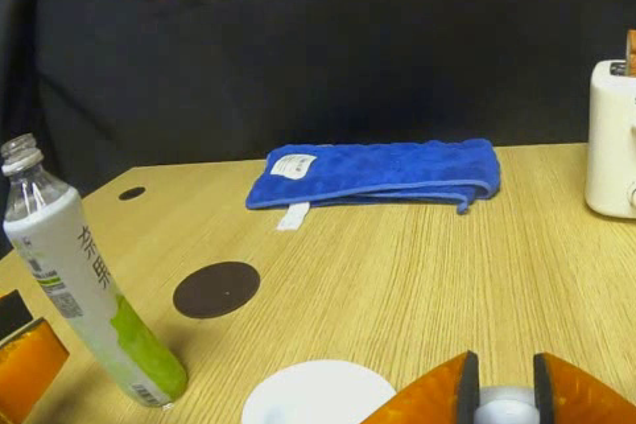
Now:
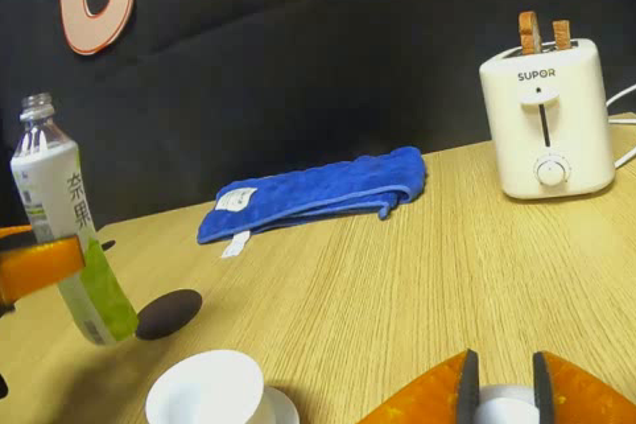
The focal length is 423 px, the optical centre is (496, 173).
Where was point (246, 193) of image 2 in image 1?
[304, 160]
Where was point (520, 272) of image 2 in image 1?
[615, 291]
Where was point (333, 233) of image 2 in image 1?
[406, 221]
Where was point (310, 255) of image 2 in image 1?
[384, 243]
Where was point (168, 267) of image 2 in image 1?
[212, 231]
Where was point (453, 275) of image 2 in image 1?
[548, 285]
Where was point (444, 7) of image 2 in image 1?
[546, 6]
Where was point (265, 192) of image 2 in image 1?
[328, 163]
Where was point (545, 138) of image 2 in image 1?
out of view
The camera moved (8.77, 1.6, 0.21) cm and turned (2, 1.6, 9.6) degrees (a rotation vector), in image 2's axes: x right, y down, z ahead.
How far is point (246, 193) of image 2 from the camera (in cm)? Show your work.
Match in image 1: (304, 160)
Lens distortion: too large to triangulate
Depth by eye ≈ 58.8 cm
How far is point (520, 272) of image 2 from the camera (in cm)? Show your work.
Match in image 1: (615, 291)
Lens distortion: too large to triangulate
Depth by eye ≈ 32.3 cm
